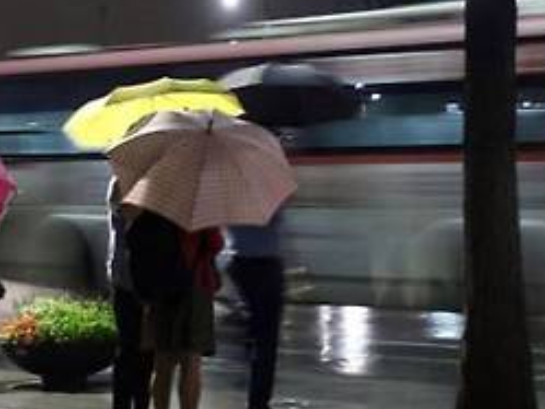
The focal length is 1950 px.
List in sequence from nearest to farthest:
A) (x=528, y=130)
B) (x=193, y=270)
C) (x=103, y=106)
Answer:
(x=193, y=270) → (x=103, y=106) → (x=528, y=130)

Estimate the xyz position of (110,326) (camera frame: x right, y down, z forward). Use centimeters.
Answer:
(-125, 95, 1511)

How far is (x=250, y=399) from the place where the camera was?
1328cm

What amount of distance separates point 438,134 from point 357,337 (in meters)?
4.18

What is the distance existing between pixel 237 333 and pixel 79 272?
8.33 meters

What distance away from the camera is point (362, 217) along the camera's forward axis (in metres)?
25.0

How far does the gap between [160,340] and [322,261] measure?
14658 mm

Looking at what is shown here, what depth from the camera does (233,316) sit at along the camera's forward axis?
20.7 m

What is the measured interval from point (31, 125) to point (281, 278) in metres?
17.4

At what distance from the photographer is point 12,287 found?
97.3 feet

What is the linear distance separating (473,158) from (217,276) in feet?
6.56

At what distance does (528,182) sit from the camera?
23.1 m

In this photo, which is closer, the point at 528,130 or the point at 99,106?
the point at 99,106

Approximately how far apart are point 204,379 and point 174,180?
518 centimetres

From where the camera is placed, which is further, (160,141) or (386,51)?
(386,51)

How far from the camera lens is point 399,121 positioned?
969 inches

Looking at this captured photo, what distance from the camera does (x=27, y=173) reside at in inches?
1175

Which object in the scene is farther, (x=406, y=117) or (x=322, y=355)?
(x=406, y=117)

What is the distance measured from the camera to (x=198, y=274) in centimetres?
1127

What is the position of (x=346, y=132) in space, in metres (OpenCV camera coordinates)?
(0.96, -0.93, 25.05)

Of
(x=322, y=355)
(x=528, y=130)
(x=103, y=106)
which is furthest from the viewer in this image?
(x=528, y=130)

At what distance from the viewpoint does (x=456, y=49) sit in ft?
79.6

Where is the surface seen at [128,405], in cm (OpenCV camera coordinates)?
(-90, 125, 1212)
